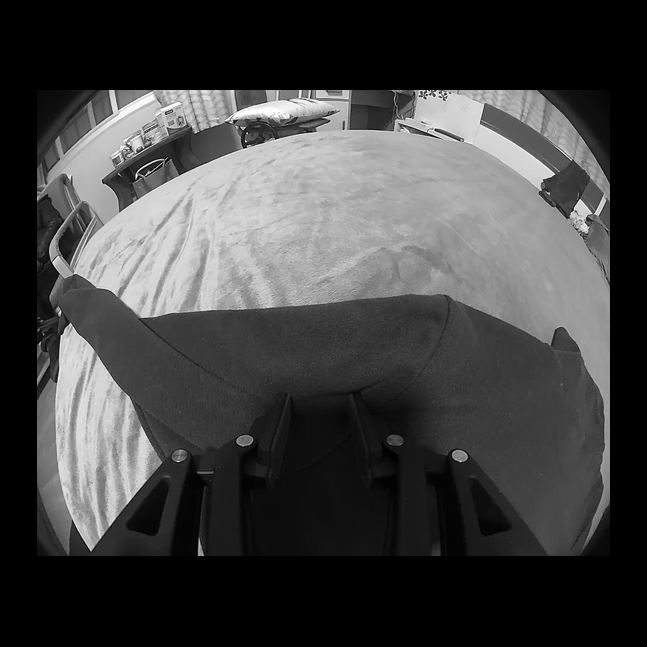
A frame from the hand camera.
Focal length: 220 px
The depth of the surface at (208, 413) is 4.2 inches.
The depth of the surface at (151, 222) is 8.1 inches.
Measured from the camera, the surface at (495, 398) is 4.3 inches away.
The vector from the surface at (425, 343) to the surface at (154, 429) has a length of 6.9 inches.
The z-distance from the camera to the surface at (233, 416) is 4.2 inches.
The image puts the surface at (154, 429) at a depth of 4.0 inches.
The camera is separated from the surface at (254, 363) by 4.7 inches.
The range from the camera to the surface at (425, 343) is 4.8 inches.
